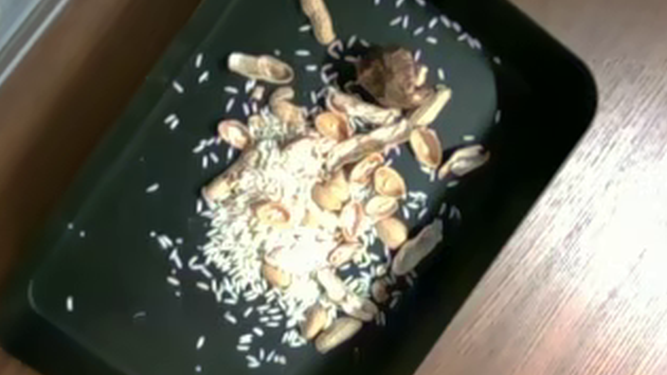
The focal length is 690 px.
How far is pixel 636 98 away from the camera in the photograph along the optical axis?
402mm

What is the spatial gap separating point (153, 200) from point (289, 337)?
102mm

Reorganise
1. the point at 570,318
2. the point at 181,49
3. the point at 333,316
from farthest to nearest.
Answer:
the point at 570,318
the point at 333,316
the point at 181,49

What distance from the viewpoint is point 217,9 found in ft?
1.125

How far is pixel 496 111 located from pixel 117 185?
203 millimetres

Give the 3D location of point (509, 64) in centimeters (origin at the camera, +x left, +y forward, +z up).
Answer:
(-9.1, 37.5, 6.5)

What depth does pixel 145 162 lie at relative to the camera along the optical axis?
34.3 cm

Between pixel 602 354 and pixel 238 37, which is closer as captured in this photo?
pixel 238 37

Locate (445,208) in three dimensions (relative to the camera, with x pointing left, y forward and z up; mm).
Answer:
(-58, 378, -11)

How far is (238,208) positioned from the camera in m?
0.353

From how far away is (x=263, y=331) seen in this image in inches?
14.32

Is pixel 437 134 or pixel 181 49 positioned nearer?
pixel 181 49

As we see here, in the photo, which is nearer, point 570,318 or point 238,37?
point 238,37

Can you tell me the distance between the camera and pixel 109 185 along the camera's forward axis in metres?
0.340

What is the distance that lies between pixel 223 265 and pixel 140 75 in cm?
10.7

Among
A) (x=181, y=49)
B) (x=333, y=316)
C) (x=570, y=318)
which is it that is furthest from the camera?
(x=570, y=318)

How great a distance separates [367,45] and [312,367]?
0.566ft

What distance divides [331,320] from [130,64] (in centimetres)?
17.1

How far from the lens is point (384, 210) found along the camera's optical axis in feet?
1.212

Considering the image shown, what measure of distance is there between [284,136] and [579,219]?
0.172 meters

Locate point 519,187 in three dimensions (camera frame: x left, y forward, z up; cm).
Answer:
(-9.6, 37.6, 0.0)

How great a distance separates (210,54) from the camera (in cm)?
34.6

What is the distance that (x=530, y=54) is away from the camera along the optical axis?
0.362 metres
